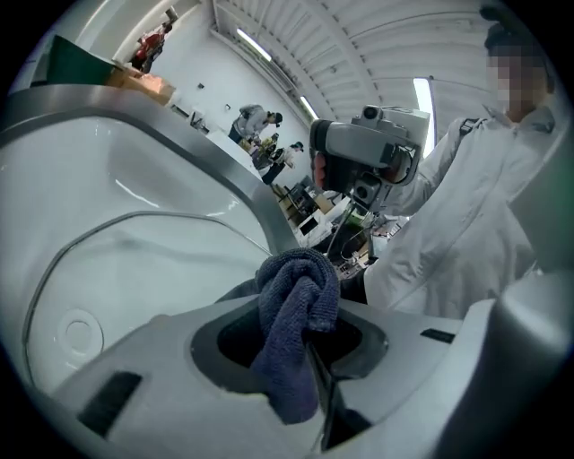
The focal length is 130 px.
> Pixel (x=353, y=187) further away than pixel (x=330, y=116)? Write 1 for yes and 0 for no.
0
> What's the camera depth reading for pixel (x=209, y=118) in feet?
I'd estimate 10.1 ft.
> Estimate how far from the lens pixel (x=380, y=204) is. Measure in feet.
Around 0.6 ft.
> Is pixel (x=202, y=131) in excess of 5 ft from the lens? Write 1 for yes and 0 for no.
1
> In the actual world, pixel (x=330, y=116) is how far from pixel (x=380, y=204) in feet?
roughly 13.4 ft
> Quick one: depth of pixel (x=340, y=108) in feet?
8.1 ft, roughly.
